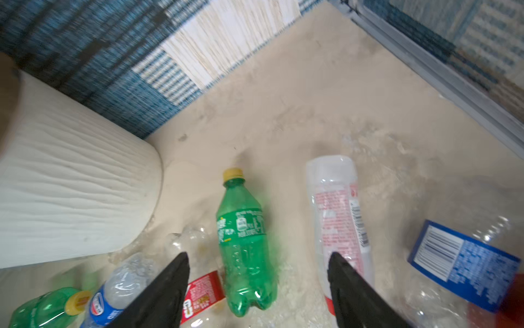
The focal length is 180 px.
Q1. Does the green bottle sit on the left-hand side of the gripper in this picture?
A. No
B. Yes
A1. B.

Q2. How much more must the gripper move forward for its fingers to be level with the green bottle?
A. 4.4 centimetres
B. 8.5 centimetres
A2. B.

